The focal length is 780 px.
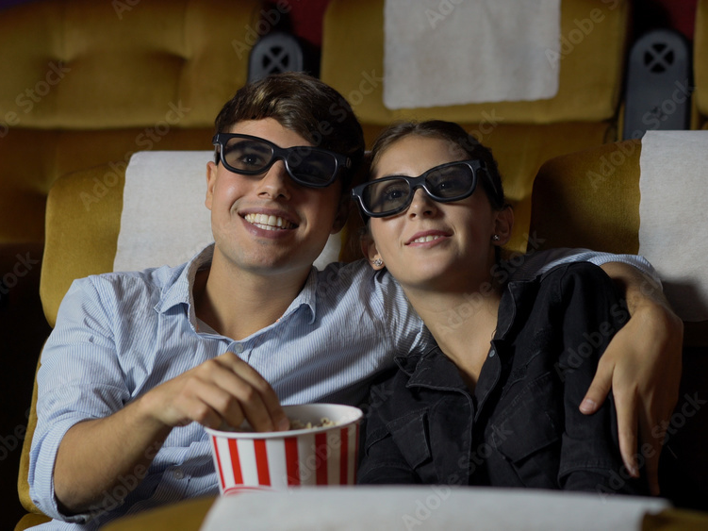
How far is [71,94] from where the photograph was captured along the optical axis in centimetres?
225

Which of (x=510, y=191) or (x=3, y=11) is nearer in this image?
(x=510, y=191)

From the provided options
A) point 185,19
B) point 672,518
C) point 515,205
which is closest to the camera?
point 672,518

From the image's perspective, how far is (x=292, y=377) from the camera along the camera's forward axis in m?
1.18

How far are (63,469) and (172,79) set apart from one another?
1449 mm

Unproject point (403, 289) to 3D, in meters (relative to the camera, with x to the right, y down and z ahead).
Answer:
(0.08, 0.04, 1.28)

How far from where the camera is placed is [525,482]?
1.00 meters

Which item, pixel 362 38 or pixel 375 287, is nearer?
pixel 375 287

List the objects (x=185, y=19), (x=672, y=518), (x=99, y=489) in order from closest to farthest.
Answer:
(x=672, y=518)
(x=99, y=489)
(x=185, y=19)

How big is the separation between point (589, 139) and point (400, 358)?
2.87 feet

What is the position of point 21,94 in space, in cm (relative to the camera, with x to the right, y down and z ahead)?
(-96, -49, 228)

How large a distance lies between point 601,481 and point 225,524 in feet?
1.92

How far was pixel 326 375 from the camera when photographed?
120 cm

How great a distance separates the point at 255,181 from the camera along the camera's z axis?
3.89 feet

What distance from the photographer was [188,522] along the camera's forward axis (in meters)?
0.50

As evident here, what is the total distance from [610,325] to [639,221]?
0.80ft

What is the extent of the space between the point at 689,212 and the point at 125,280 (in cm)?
88

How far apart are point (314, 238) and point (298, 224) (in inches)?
1.2

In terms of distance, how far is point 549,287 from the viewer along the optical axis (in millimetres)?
1082

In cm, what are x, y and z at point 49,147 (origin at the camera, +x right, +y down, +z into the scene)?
(-87, -34, 225)

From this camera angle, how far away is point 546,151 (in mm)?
1815

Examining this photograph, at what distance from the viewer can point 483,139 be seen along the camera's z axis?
1.88 meters

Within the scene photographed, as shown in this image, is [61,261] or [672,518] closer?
[672,518]
